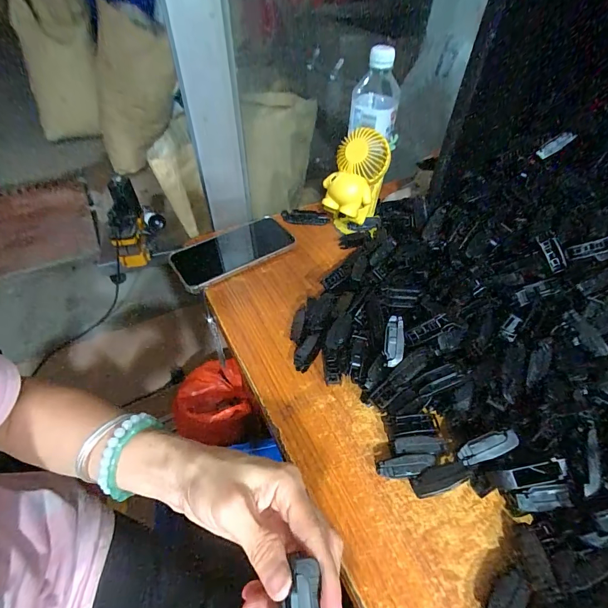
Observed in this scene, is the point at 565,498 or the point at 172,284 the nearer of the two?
the point at 565,498

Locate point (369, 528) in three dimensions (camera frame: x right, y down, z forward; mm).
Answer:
(52, 178, 269)

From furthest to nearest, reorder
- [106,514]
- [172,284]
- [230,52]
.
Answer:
[172,284], [230,52], [106,514]

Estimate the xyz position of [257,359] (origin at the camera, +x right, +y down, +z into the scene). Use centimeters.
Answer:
(-5.1, 6.1, 37.3)

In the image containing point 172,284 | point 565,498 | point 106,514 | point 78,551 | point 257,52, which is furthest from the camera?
point 172,284

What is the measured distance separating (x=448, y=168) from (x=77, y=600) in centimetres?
60.6

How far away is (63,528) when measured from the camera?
1.088ft

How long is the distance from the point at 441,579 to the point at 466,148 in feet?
1.487

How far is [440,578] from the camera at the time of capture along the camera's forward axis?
24.9 centimetres

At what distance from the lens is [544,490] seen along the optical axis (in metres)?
0.258

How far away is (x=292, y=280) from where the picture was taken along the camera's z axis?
45.5cm

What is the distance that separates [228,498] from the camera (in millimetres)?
203

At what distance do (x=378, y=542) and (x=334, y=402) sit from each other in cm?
11.9

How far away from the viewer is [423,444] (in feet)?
0.976

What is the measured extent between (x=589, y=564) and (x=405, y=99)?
1140 millimetres

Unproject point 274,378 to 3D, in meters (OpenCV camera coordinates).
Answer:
(-0.031, 0.079, 0.357)

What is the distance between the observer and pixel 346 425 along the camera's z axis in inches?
12.80

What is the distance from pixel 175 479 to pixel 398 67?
1.041 m

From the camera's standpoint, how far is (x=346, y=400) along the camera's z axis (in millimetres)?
343

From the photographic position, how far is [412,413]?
318 millimetres

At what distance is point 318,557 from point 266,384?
0.592 feet

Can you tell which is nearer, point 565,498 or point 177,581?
point 565,498

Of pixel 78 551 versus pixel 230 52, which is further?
pixel 230 52
